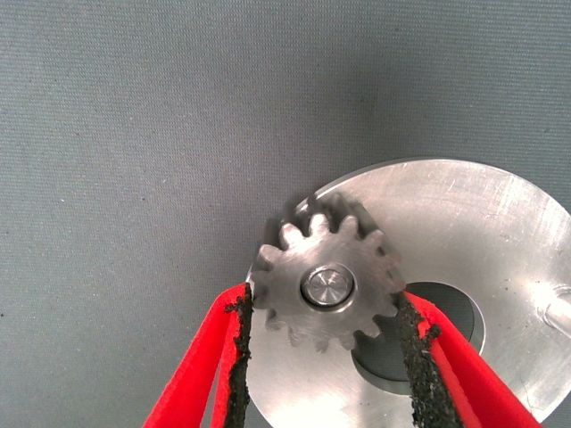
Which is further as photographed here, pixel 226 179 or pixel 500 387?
pixel 226 179

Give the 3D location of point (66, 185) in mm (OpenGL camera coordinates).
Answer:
(-76, 11, -117)

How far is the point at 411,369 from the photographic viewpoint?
0.082 metres

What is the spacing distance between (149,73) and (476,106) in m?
0.104

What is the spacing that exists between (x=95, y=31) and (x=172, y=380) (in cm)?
10.2

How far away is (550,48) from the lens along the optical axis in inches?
4.19

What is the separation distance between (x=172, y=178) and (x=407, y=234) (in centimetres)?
8.1

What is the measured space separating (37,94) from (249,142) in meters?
0.068

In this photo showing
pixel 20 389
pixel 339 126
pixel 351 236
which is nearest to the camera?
pixel 351 236

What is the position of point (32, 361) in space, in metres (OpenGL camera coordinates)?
(-0.104, -0.058, -0.138)

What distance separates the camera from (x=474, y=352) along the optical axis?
7.0 centimetres

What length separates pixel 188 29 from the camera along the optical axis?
10.3 centimetres

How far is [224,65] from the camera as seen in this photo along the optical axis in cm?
10.7

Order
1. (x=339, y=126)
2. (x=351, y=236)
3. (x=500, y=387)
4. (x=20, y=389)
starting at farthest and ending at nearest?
(x=20, y=389)
(x=339, y=126)
(x=351, y=236)
(x=500, y=387)

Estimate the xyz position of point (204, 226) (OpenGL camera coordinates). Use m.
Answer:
(-0.030, -0.003, -0.122)

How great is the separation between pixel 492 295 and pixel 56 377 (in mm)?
172

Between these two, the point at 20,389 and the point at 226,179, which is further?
the point at 20,389

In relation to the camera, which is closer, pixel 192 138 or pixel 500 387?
pixel 500 387

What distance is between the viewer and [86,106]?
11.0 centimetres

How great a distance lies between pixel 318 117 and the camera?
0.111 m

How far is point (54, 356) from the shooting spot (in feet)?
0.449

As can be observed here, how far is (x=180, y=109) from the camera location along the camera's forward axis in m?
0.110

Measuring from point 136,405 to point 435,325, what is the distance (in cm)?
13.0
